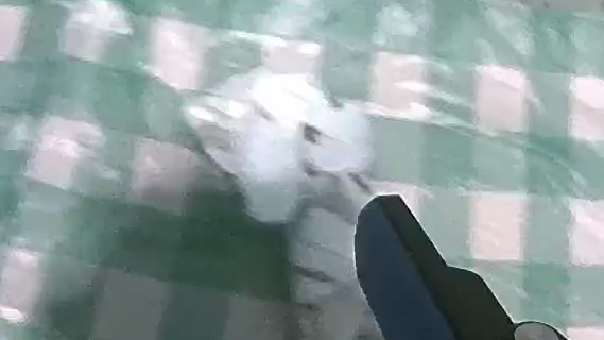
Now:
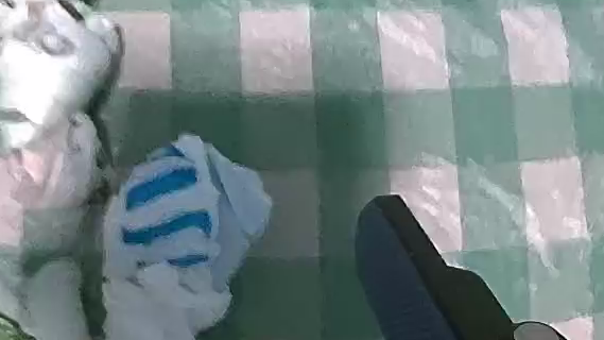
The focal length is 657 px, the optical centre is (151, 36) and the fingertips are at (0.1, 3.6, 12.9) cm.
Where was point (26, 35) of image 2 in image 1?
[327, 204]
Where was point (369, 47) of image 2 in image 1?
[564, 228]
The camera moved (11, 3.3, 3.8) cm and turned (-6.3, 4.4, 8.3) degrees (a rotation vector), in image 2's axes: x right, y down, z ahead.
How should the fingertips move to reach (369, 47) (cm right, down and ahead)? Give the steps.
Same point in image 1: (564, 228)
Lens distortion: too large to triangulate
Depth by eye ~ 26.8 cm
Right of the camera ~ 9.3 cm
Down from the camera ~ 0.5 cm
Offset = (right, down, depth) - fingertips = (9.3, 0.5, 26.8) - (0.1, 3.6, 12.9) = (9.2, -3.1, 13.9) cm
Is that point where the fingertips would close? no
